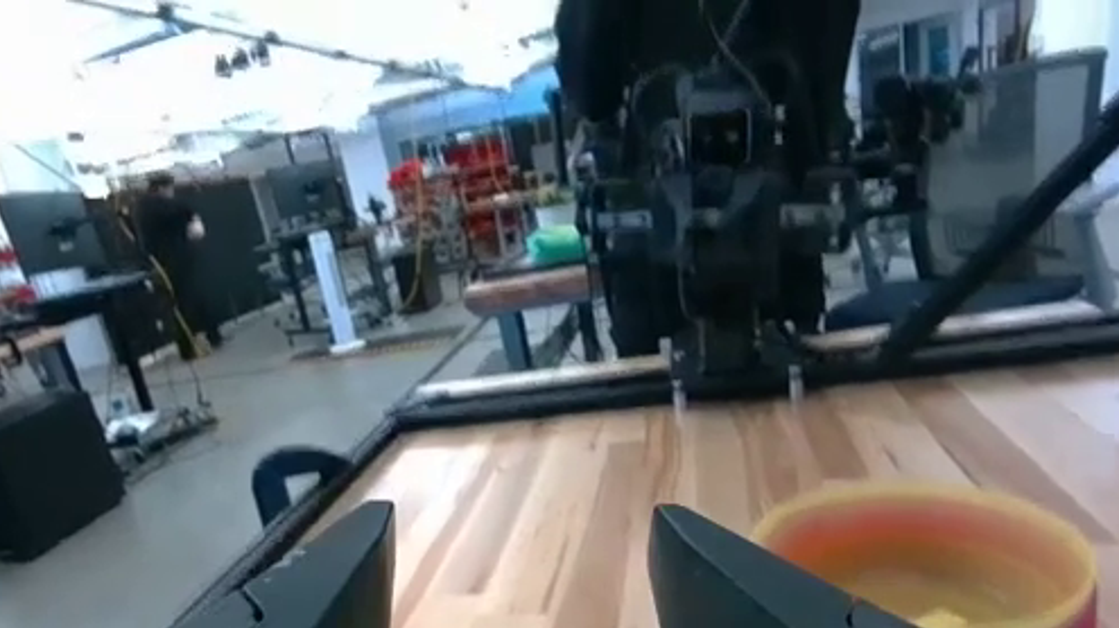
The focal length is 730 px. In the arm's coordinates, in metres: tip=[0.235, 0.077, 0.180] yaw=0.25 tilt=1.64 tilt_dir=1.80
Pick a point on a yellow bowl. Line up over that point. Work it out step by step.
Yellow bowl: pixel (952, 554)
Spot straight below the gripper: below the image
Error right in the image: about 0.186 m
Error up in the image: about 0.204 m
Image right, in the arm's axes = (cos(yaw), sin(yaw)) = (cos(0.25), sin(0.25)) = (0.969, 0.247)
Image up, in the arm's axes = (-sin(yaw), cos(yaw)) = (-0.247, 0.969)
Move = error right * image right + error up * image up = 0.186 * (0.969, 0.247) + 0.204 * (-0.247, 0.969) = (0.130, 0.244) m
New position = tip + move = (0.235, 0.077) + (0.130, 0.244) = (0.365, 0.321) m
Length of the move = sqrt(0.130^2 + 0.244^2) = 0.276 m
Already lined up (within 0.02 m)? 0.276 >= 0.02, so no
